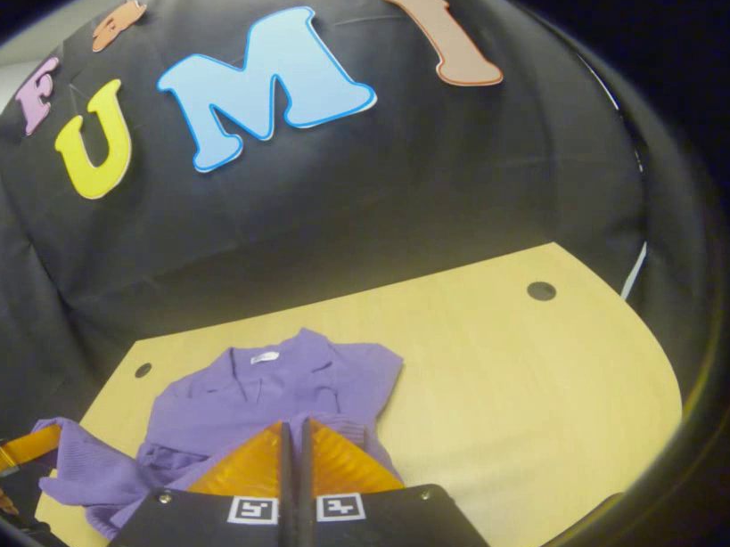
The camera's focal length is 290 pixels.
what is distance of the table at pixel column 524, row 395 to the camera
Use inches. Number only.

10.6

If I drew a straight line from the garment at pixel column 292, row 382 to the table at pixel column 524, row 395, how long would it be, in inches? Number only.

12.0

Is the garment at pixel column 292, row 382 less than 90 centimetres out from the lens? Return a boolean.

true

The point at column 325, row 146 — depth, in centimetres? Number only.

41.9

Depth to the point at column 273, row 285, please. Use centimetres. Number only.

55.1

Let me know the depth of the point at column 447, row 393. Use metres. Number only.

0.306

